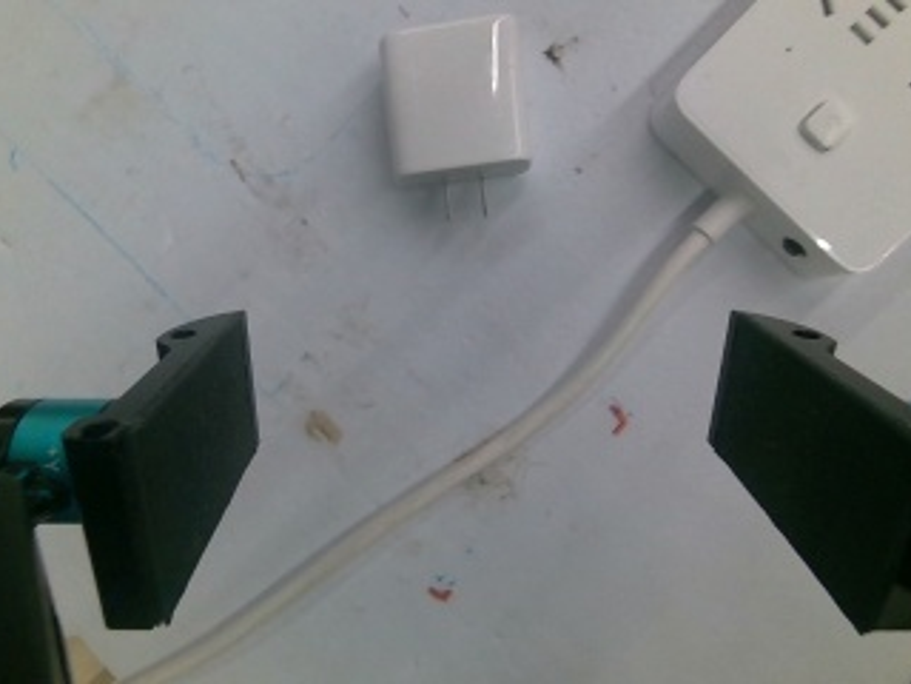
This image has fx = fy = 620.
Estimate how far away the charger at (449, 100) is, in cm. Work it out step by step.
Actual size ≈ 4.4 cm
Opposite edges: (385, 108), (521, 93)
Size in the image = √((521 − 385)² + (108 − 93)²) = 137 px
Distance from the camera = focal length × actual size / size in the image = 620 × 4.4 / 137 = 19.9 cm
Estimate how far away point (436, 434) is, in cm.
23.6
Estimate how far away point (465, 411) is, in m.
0.235
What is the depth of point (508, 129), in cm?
20.0
